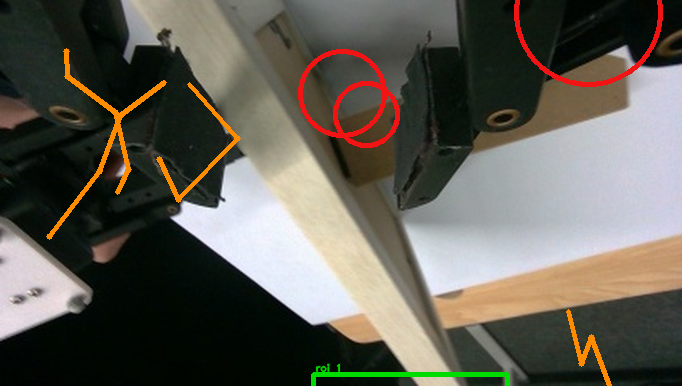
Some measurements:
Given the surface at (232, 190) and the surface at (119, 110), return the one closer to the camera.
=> the surface at (119, 110)
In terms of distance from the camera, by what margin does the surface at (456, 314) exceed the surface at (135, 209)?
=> about 0.289 meters
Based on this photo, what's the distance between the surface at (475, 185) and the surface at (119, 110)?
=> about 0.300 meters
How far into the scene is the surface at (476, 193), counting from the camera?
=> about 0.326 meters
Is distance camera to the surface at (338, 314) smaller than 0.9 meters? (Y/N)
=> Y
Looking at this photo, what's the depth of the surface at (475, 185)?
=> about 0.320 meters
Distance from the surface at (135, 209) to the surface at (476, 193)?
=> about 0.276 meters
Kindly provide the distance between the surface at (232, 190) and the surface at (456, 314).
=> about 0.350 meters
